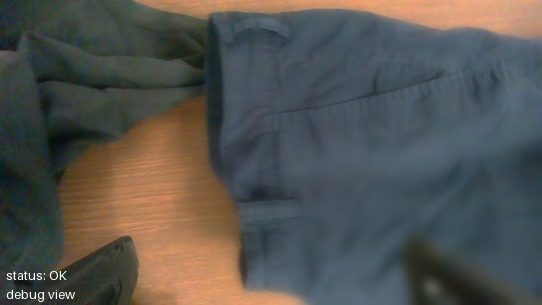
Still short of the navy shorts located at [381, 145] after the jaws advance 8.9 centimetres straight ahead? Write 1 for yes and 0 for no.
1
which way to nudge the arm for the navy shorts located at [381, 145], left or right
right
